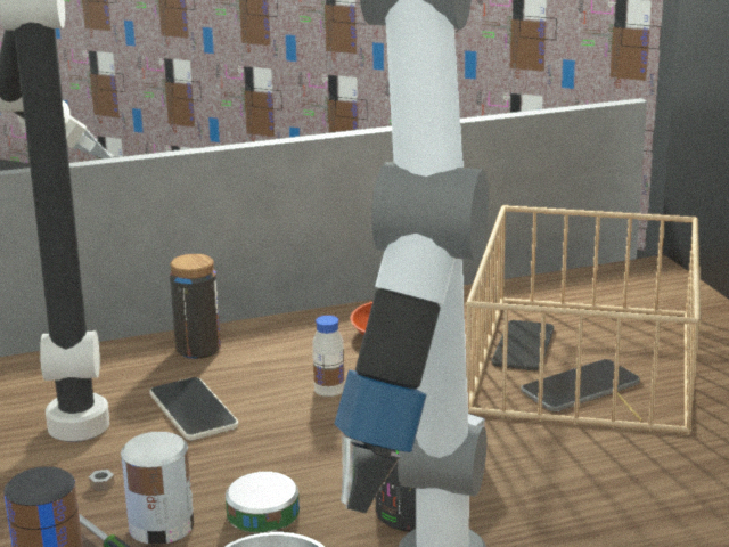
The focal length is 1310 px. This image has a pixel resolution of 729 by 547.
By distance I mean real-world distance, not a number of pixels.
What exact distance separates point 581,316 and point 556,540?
311 mm

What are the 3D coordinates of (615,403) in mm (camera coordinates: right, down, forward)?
(326, 169, 1691)

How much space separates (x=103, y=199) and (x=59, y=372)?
428 millimetres

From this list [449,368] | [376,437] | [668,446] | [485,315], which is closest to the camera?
[376,437]

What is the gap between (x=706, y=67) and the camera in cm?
203.4

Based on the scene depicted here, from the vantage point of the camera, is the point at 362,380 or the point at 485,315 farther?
the point at 485,315

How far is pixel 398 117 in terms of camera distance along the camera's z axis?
1042 mm

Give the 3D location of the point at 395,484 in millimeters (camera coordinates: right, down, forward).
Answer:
(35, 238, 1471)

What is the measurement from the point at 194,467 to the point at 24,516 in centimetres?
29.4

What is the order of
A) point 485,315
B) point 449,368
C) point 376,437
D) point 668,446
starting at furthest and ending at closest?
point 485,315, point 668,446, point 449,368, point 376,437

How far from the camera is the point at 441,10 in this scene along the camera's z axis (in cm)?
104.6

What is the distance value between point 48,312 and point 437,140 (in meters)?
0.790

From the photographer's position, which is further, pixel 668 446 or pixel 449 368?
pixel 668 446

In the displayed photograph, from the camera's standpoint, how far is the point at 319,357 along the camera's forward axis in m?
1.780

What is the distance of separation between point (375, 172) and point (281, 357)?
1.308 feet

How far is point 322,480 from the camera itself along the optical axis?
5.258 feet

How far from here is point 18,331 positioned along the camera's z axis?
6.750 ft

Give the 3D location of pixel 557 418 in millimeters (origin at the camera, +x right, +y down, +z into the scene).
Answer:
(254, 191, 1716)

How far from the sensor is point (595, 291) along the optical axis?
202.4 cm

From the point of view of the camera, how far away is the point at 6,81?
1.777 m

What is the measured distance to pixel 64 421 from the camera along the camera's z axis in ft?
5.531

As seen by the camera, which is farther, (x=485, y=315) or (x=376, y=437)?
(x=485, y=315)

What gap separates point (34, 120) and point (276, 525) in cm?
55.8
